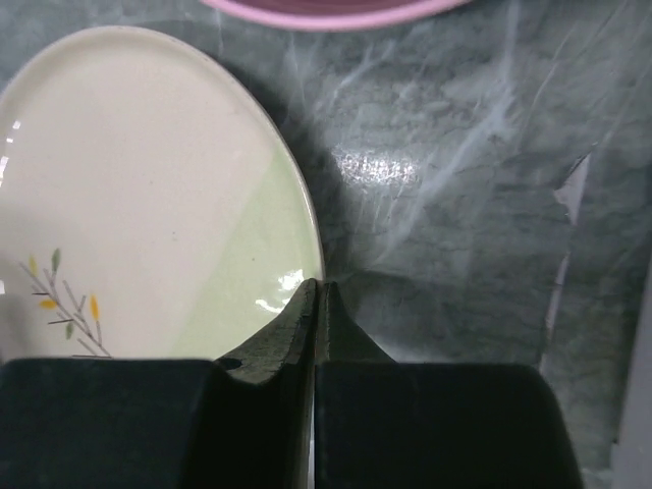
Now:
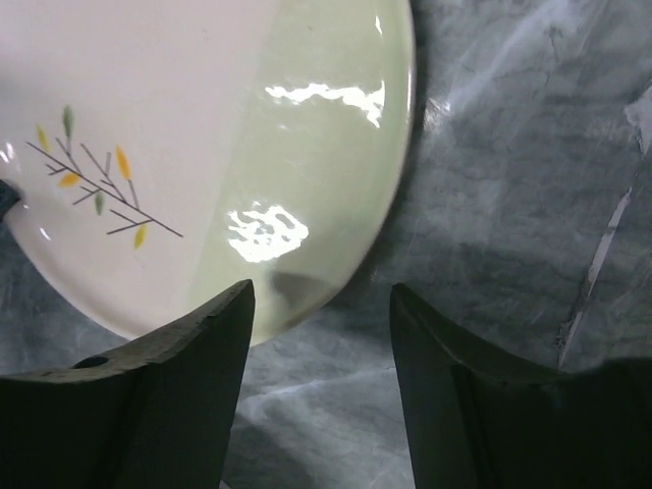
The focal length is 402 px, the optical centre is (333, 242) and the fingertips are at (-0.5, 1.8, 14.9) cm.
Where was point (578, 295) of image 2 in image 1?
[540, 340]
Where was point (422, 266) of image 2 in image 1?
[411, 324]
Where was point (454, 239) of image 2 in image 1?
[437, 300]
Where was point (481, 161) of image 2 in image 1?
[451, 236]
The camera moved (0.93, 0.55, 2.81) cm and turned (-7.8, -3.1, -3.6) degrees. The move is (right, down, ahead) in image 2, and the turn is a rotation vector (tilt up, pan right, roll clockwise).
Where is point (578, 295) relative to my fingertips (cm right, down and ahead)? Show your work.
Match in image 1: (540, 340)
Lens distortion: small
Corrected for the turn = (540, 340) rotated by (7.8, 3.1, 3.6) degrees = (558, 299)
Parallax in x = 558 - 578 = -20 px
Pixels from centre = 558 - 333 = 225 px
Depth = (focal length * move right - pixels from centre * move ahead) / parallax = (402 * 0.93 - 225 * 2.81) / (-20) = (373.86 - 632.25) / (-20) = -258.39 / (-20) = 12.9 cm
Right of the camera = (x - centre x) * depth / focal length = (578 - 333) * 12.9 / 402 = 7.9 cm
Down from the camera = (y - centre y) * depth / focal length = (295 - 242) * 12.9 / 402 = 1.7 cm
From the fingertips = (right, down, depth) - fingertips = (7.9, 1.7, 12.9) - (-0.5, 1.8, 14.9) = (8.4, -0.1, -2.0) cm
Between the fingers? no
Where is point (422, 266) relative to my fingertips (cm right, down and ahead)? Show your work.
Match in image 1: (411, 324)
Lens distortion: small
Corrected for the turn = (411, 324) rotated by (7.8, 3.1, 3.6) degrees = (429, 274)
Parallax in y = 274 - 266 = 8 px, too small to triangulate
Depth: about 14.6 cm
Right of the camera = (x - centre x) * depth / focal length = (422 - 333) * 14.6 / 402 = 3.2 cm
Down from the camera = (y - centre y) * depth / focal length = (266 - 242) * 14.6 / 402 = 0.9 cm
From the fingertips = (right, down, depth) - fingertips = (3.2, 0.9, 14.6) - (-0.5, 1.8, 14.9) = (3.7, -0.9, -0.3) cm
Between the fingers? maybe
